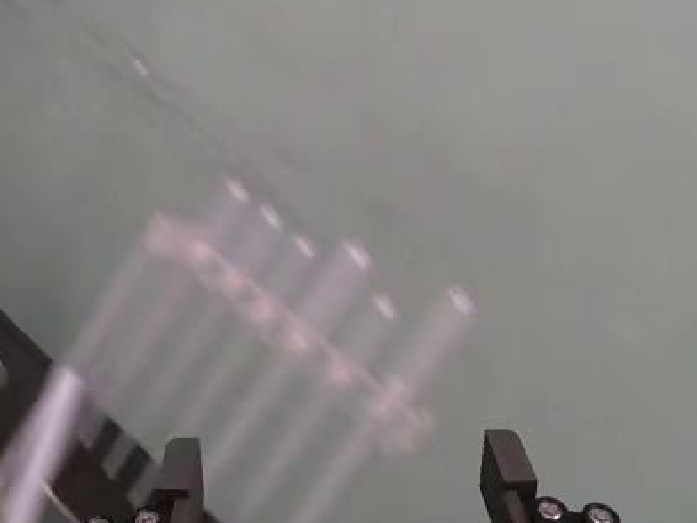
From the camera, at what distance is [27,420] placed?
1.481ft

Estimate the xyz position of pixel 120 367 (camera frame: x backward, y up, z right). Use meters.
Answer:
(-0.363, -0.055, -0.120)

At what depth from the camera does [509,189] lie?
2.273ft

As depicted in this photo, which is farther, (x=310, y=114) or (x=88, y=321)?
(x=88, y=321)

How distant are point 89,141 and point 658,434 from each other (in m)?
0.69

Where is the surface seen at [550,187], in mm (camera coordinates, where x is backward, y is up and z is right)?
(-682, 72, 193)

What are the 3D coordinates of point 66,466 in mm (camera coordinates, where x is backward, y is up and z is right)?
(-437, -129, -177)

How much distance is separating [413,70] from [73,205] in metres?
0.45

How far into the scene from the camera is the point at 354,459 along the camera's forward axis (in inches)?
12.29

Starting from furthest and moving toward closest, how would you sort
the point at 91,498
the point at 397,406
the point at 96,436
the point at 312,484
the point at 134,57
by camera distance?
the point at 134,57 > the point at 312,484 > the point at 96,436 > the point at 91,498 > the point at 397,406

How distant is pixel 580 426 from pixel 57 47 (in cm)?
74.6

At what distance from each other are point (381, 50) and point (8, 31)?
1.688ft

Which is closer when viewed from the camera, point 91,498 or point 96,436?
point 91,498

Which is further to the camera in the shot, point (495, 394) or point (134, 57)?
point (134, 57)

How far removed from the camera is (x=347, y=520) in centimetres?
73.4

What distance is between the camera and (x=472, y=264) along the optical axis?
702 mm

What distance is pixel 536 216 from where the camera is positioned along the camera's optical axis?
2.248 ft

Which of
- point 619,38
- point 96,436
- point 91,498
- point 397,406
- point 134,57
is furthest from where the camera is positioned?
point 134,57

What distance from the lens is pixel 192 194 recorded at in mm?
795

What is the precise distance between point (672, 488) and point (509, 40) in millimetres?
440

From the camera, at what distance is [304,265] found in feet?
1.04

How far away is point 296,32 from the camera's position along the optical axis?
761 millimetres

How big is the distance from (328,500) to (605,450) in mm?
428
